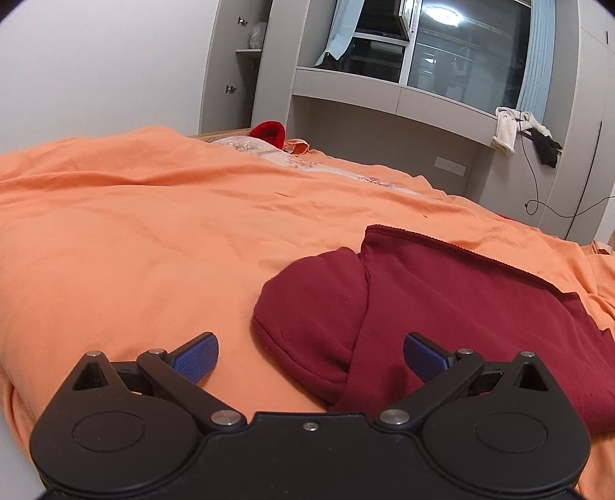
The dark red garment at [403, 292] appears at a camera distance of 0.8ft.
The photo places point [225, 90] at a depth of 5.8ft.
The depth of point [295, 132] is 6.4ft.
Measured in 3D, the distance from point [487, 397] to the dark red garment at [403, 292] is 0.7ft.
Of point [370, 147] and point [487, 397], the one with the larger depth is point [370, 147].
